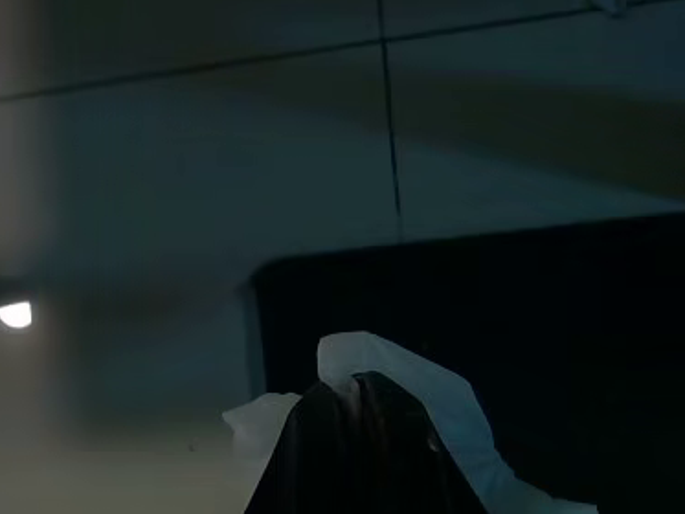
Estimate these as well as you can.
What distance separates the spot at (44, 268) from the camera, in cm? The depth of the spot at (44, 268) is 74.7 cm.
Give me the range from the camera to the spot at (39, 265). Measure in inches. Measured from the camera, the spot at (39, 265) is 29.5 in away.
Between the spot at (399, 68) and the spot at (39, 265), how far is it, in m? Between the spot at (39, 265) and the spot at (399, 68), the distance is 0.411 m.
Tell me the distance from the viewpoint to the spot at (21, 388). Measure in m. Relative to the camera, the spot at (21, 388) sits at a depth of 0.731 m.
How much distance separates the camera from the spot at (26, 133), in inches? Measured from the camera, the spot at (26, 133) is 30.5 in away.
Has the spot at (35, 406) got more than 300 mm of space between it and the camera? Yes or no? Yes
